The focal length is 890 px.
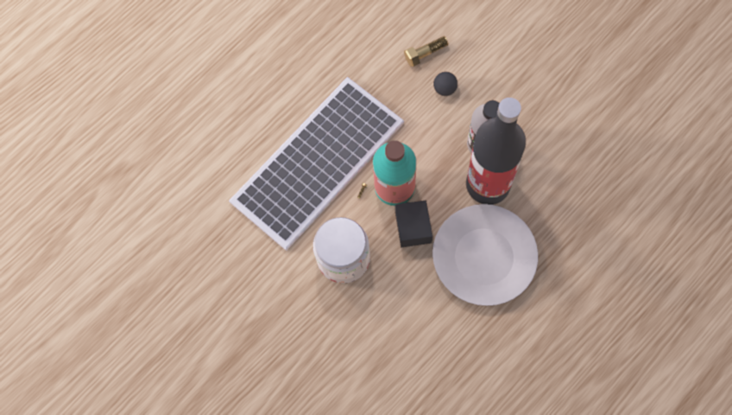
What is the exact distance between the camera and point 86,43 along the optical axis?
5.296 ft

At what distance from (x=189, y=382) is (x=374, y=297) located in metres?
0.323

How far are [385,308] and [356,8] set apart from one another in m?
0.556

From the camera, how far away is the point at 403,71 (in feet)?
5.171

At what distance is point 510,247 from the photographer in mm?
1462

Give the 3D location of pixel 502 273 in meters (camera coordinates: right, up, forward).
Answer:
(0.222, -0.107, 1.449)

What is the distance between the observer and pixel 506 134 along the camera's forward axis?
1267 mm

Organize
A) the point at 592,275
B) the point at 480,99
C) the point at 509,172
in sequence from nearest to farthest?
the point at 509,172
the point at 592,275
the point at 480,99

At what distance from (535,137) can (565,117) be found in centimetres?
6.5

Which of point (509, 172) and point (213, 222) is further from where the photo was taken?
point (213, 222)

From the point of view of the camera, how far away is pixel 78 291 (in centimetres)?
146.6

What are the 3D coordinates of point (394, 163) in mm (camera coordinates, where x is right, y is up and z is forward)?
(44, 67, 1366)

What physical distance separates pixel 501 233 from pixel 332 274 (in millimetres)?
290

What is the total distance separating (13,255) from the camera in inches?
58.64

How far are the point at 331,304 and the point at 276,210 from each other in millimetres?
182

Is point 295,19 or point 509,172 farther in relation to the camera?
point 295,19

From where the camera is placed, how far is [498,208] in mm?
1468

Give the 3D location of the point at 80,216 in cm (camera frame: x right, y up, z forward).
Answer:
(-48.3, -1.5, 150.8)

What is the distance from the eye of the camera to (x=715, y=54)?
5.141 feet

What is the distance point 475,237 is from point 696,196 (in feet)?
1.234

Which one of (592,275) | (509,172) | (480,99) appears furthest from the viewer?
(480,99)

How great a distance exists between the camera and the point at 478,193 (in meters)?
1.455
